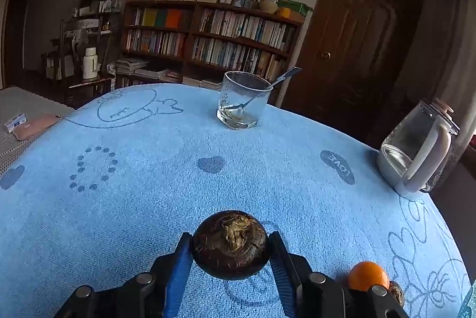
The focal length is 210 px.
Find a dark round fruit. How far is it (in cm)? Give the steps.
Location: (230, 242)
Edges: (191, 249), (267, 241)
Span in pixels = sqrt((267 - 191)**2 + (249 - 241)**2) = 76 px
True span ~ 4.1 cm
Depth = focal length * true span / span in pixels = 210 * 4.1 / 76 = 11.3 cm
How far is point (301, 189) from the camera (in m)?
0.243
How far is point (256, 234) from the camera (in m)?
0.111
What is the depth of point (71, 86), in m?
1.154
